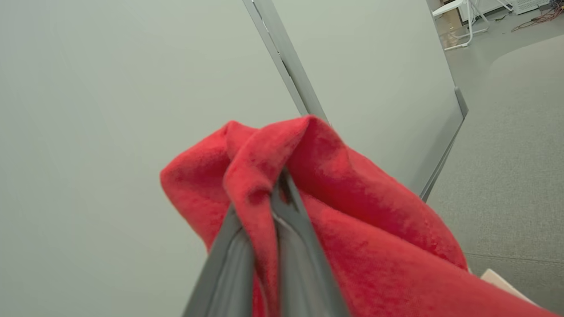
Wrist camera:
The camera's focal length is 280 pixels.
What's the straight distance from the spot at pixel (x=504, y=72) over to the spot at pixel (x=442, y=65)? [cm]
Straight line: 37.8 centimeters.

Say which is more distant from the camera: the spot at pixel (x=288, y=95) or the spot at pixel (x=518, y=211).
The spot at pixel (x=288, y=95) is further.

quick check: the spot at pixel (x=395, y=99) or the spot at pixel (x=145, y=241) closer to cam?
That's the spot at pixel (x=145, y=241).

